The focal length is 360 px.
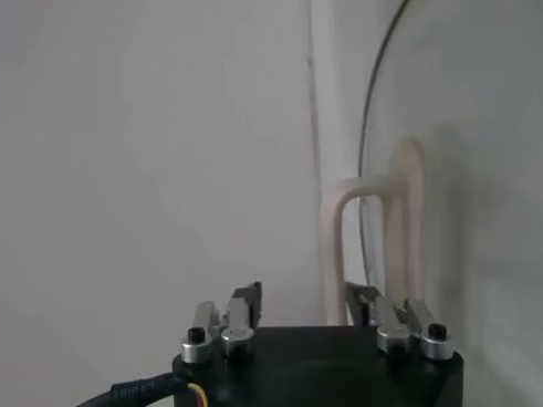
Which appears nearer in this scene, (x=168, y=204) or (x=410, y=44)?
(x=410, y=44)

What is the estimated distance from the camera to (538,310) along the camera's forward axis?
0.133m

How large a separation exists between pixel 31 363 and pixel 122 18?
510 mm

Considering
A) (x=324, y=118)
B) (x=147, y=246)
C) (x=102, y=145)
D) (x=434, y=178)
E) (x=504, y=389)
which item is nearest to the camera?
(x=504, y=389)

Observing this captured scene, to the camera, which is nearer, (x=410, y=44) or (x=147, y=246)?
(x=410, y=44)

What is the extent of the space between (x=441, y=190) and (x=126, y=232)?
17.46 inches

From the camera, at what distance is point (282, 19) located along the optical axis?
471 millimetres

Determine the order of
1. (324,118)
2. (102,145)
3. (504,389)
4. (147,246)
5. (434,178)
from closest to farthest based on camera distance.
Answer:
(504,389) → (434,178) → (324,118) → (102,145) → (147,246)

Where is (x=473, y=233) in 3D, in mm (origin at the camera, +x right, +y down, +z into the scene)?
(96, 14, 167)

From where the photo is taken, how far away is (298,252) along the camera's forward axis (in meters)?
0.543

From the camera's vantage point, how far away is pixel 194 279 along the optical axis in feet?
1.775

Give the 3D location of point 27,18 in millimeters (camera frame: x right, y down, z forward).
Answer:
(-294, -223, 448)

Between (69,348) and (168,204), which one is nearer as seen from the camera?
(168,204)

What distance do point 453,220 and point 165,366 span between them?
20.77 inches

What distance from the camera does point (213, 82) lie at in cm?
48.2

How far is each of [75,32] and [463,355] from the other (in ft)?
1.721

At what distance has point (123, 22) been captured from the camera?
458mm

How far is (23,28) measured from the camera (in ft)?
1.478

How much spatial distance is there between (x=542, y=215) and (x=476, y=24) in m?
0.085

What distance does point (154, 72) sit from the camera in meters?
0.473

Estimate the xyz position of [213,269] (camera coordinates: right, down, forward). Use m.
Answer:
(-0.084, 0.097, 0.540)

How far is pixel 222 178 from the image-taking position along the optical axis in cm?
51.1

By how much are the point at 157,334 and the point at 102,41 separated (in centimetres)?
41.5
